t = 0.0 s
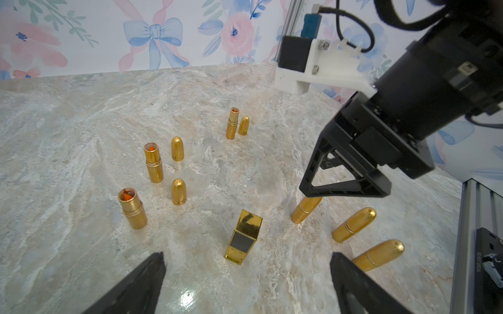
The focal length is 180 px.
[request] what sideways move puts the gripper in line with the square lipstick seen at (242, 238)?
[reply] About 5 mm left.
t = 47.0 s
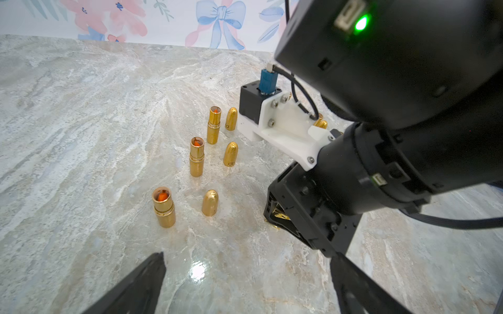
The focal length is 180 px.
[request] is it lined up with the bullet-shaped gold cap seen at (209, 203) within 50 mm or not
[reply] No
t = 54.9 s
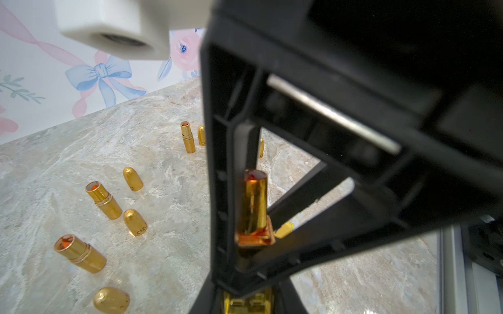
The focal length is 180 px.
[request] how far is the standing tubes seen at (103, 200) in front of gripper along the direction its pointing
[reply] 122 mm forward.
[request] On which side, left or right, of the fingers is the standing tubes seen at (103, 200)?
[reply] Left, that's it.
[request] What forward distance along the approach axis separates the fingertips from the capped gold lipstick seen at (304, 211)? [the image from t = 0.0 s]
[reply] 129 mm in the pointing direction.
